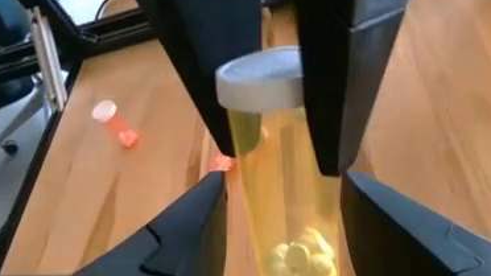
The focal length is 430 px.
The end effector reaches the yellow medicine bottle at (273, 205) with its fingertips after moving 0.2 inches left, 0.0 inches down and 0.3 inches back.
